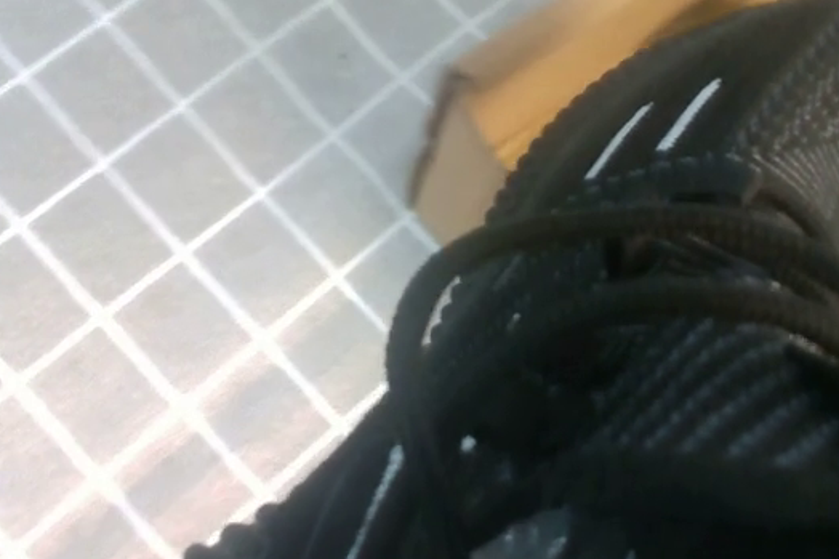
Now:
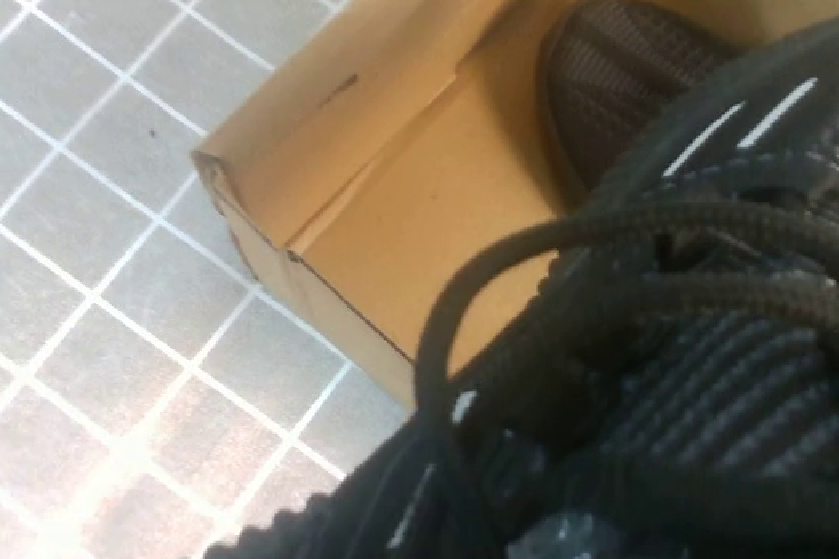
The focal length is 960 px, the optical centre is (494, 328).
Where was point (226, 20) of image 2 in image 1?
out of view
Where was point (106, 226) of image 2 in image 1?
[285, 132]
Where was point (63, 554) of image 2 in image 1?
[188, 424]
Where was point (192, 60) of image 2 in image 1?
out of view
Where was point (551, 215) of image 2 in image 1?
hidden
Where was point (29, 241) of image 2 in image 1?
[213, 129]
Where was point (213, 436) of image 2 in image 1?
[345, 346]
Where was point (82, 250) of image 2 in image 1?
[259, 149]
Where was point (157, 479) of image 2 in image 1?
[287, 374]
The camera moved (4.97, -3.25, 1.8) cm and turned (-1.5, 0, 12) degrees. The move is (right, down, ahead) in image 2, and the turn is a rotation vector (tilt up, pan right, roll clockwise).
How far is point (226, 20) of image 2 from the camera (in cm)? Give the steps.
In image 1: out of view, so can't triangulate
Depth ≈ 40.6 cm
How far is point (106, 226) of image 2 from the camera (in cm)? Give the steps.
In image 1: (285, 132)
Lens distortion: small
Without the rotation = (285, 132) rotated by (1.5, 0, -12) degrees = (245, 154)
Disparity in x = 245 - 106 = 139 px
Pixels from centre = 245 - 494 = -249 px
Depth = (focal length · move right - pixels from centre · move ahead) / disparity = (960 · 4.97 - (-249) · 1.8) / 139 = (4771.2 - (-448.2)) / 139 = 5219.4 / 139 = 37.5 cm
